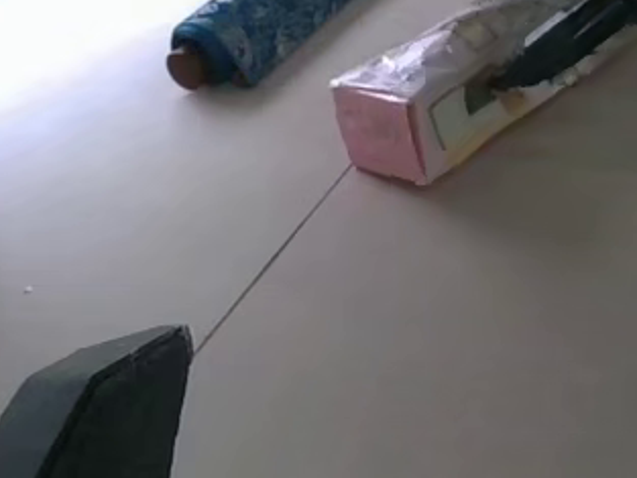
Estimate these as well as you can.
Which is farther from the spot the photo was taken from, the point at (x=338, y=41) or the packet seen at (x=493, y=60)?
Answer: The point at (x=338, y=41).
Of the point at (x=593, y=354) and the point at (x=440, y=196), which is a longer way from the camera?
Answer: The point at (x=440, y=196).
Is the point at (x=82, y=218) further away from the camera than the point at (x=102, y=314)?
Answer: Yes.
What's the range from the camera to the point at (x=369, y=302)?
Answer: 34.9 cm.
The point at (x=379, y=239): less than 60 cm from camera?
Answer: Yes.
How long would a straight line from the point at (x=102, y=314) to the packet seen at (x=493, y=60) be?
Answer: 22.0 cm.
